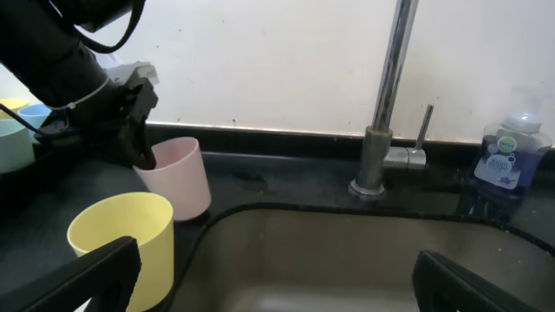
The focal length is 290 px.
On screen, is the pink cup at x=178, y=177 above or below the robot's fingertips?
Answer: Above.
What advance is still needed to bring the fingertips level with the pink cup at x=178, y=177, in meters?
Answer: 0.191 m.
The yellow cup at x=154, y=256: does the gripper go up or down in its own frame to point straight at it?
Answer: Down.
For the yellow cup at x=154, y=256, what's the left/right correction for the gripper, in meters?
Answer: Left: 0.099 m.
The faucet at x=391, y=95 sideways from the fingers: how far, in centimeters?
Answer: Right: 14.4 cm.
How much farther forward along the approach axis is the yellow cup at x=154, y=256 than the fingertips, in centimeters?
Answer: 9.1 cm.
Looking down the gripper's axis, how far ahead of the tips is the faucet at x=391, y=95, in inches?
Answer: 11.7 in.
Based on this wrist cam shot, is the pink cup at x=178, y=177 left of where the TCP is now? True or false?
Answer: True.
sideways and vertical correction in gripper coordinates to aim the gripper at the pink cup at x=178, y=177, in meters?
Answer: Left: 0.111 m, down: 0.088 m.
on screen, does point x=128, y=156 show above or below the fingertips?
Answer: Above.
